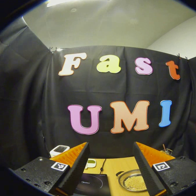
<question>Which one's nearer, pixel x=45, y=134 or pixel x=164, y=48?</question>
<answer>pixel x=45, y=134</answer>
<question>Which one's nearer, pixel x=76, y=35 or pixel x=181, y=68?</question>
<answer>pixel x=181, y=68</answer>
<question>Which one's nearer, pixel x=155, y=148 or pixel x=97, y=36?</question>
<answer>pixel x=155, y=148</answer>
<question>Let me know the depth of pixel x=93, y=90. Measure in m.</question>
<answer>0.832</answer>
